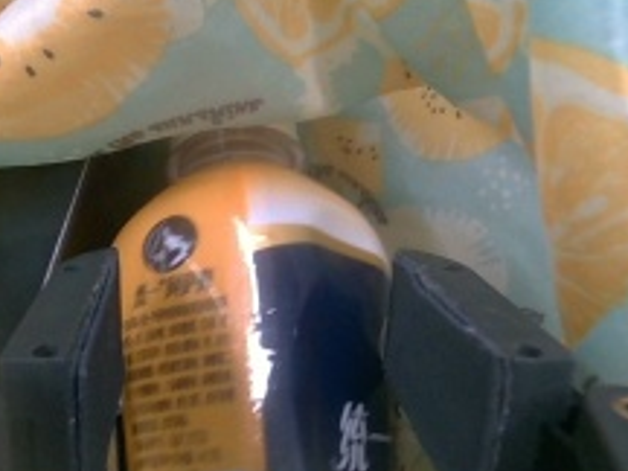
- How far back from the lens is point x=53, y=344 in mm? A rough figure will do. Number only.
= 67
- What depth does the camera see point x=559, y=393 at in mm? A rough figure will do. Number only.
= 79
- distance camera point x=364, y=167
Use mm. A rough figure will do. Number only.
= 182
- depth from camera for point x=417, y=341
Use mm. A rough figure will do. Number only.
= 94
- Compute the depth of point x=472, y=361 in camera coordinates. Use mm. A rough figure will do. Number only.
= 83
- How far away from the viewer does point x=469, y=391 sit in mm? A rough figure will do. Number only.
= 84
